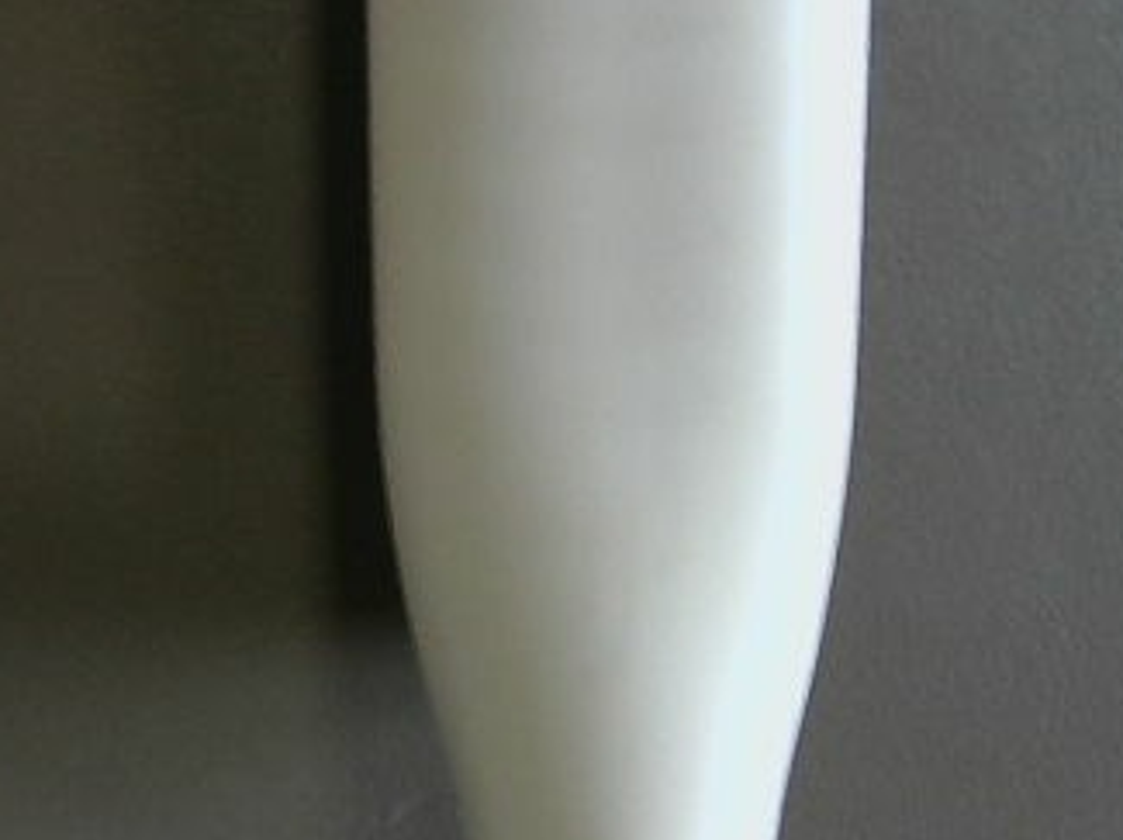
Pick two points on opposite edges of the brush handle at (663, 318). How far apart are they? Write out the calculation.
Real size ~ 4.1 cm
Opposite edges: (378, 318), (855, 318)
Apparent size = 855 - 378 = 477 px
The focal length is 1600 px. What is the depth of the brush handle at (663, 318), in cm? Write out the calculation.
Distance from the camera = focal length * real size / apparent size = 1600 * 4.1 / 477 = 13.8 cm
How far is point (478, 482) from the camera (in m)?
0.132
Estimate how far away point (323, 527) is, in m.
0.183
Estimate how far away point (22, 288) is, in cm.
18.1
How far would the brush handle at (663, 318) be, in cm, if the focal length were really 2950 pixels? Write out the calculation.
Distance from the camera = focal length * real size / apparent size = 2950 * 4.1 / 477 = 25.4 cm
